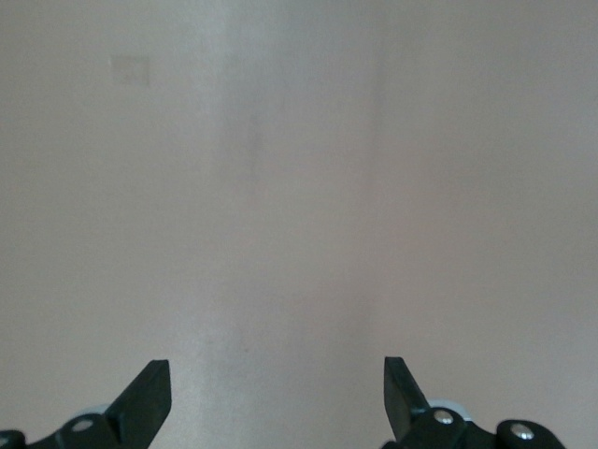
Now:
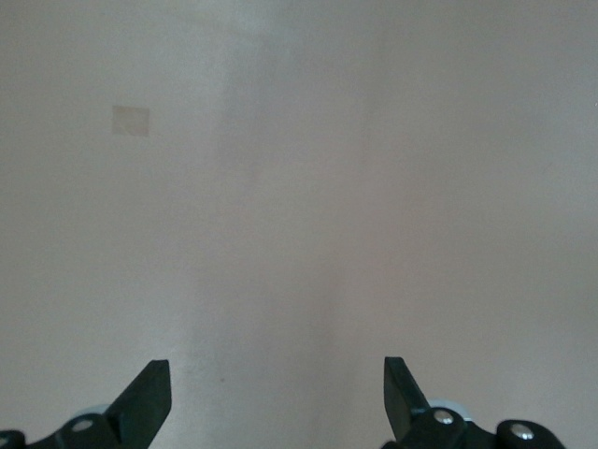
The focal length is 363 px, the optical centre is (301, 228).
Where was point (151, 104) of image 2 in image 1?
[151, 52]
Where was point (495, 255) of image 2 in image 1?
[544, 199]
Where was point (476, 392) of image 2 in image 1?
[531, 356]
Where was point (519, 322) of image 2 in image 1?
[578, 274]
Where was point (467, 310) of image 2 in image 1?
[515, 262]
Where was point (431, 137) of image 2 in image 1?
[460, 68]
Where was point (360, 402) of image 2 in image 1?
hidden
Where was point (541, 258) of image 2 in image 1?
out of view
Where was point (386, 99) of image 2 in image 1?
[406, 28]
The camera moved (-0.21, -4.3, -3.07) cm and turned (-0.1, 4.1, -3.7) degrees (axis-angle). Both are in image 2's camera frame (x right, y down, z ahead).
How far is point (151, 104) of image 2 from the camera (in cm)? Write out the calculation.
Match in image 1: (151, 52)
Lens distortion: small
Corrected for the turn = (151, 52) rotated by (0.1, -4.1, 3.7) degrees = (132, 35)
Shift in y = 35 - 104 = -69 px
Pixels from centre = 35 - 228 = -193 px
Depth = (focal length × move down - pixels from centre × move ahead) / shift = (363 × (-4.3) - (-193) × (-3.07)) / (-69) = (-1560.9 - 592.51) / (-69) = -2153.41 / (-69) = 31.2 cm
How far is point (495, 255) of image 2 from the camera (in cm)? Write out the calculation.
Match in image 1: (544, 199)
Lens distortion: small
Corrected for the turn = (544, 199) rotated by (0.1, -4.1, 3.7) degrees = (509, 214)
Shift in y = 214 - 255 = -41 px
Pixels from centre = 214 - 228 = -14 px
Depth = (focal length × move down - pixels from centre × move ahead) / shift = (363 × (-4.3) - (-14) × (-3.07)) / (-41) = (-1560.9 - 42.98) / (-41) = -1603.88 / (-41) = 39.1 cm
